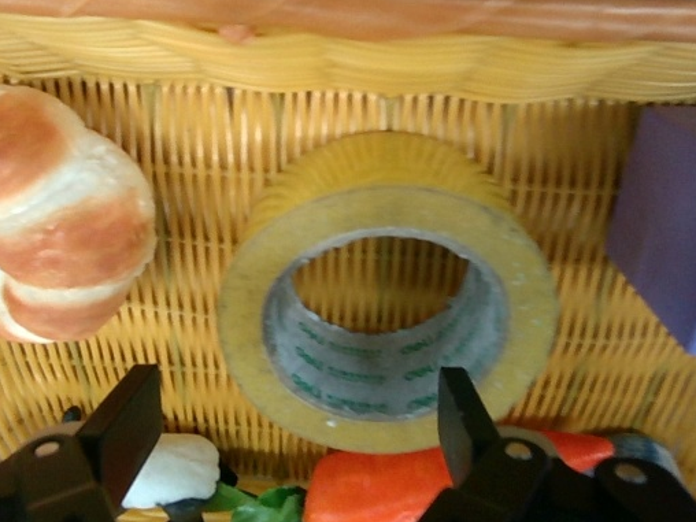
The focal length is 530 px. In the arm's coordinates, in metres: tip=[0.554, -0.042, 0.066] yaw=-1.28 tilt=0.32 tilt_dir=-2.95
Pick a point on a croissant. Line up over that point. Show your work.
Croissant: at (63, 202)
Where the gripper would land: (312, 283)
Error right in the image ≈ -0.072 m
Error up in the image ≈ 0.059 m
Image right, in the arm's axes = (cos(yaw), sin(yaw)) = (cos(-1.28), sin(-1.28)) = (0.287, -0.958)
Image up, in the arm's axes = (-sin(yaw), cos(yaw)) = (0.958, 0.287)
Move = error right * image right + error up * image up = -0.072 * (0.287, -0.958) + 0.059 * (0.958, 0.287) = (0.036, 0.086) m
Target = tip + move = (0.554, -0.042) + (0.036, 0.086) = (0.590, 0.044) m
Distance to move = sqrt(0.036^2 + 0.086^2) = 0.093 m
Lined up already (within 0.02 m)? 0.093 >= 0.02, so no
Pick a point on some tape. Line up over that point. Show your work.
Tape: at (350, 391)
Where the gripper would land: (312, 283)
Error right in the image ≈ 0.016 m
Error up in the image ≈ -0.028 m
Image right, in the arm's axes = (cos(yaw), sin(yaw)) = (cos(-1.28), sin(-1.28)) = (0.287, -0.958)
Image up, in the arm's axes = (-sin(yaw), cos(yaw)) = (0.958, 0.287)
Move = error right * image right + error up * image up = 0.016 * (0.287, -0.958) + (-0.028) * (0.958, 0.287) = (-0.022, -0.023) m
Target = tip + move = (0.554, -0.042) + (-0.022, -0.023) = (0.532, -0.065) m
Distance to move = sqrt((-0.022)^2 + (-0.023)^2) = 0.032 m
Lined up already (within 0.02 m)? 0.032 >= 0.02, so no
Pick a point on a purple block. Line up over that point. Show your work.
Purple block: at (688, 226)
Where the gripper would land: (312, 283)
Error right in the image ≈ 0.120 m
Error up in the image ≈ 0.049 m
Image right, in the arm's axes = (cos(yaw), sin(yaw)) = (cos(-1.28), sin(-1.28)) = (0.287, -0.958)
Image up, in the arm's axes = (-sin(yaw), cos(yaw)) = (0.958, 0.287)
Move = error right * image right + error up * image up = 0.120 * (0.287, -0.958) + 0.049 * (0.958, 0.287) = (0.081, -0.101) m
Target = tip + move = (0.554, -0.042) + (0.081, -0.101) = (0.635, -0.143) m
Distance to move = sqrt(0.081^2 + (-0.101)^2) = 0.129 m
Lined up already (within 0.02 m)? 0.129 >= 0.02, so no
